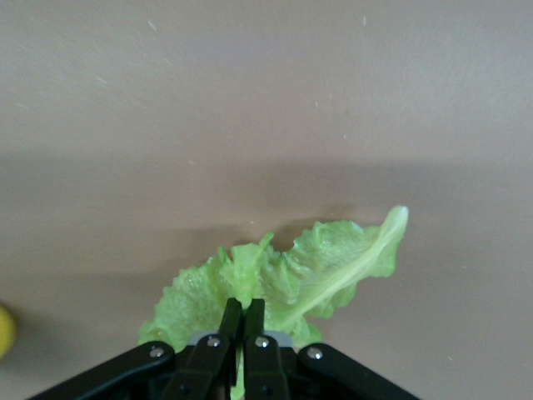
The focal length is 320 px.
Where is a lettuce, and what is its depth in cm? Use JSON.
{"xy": [310, 279], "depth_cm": 17.1}
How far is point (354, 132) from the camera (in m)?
0.19
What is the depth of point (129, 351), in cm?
11.1
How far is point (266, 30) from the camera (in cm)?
17.3
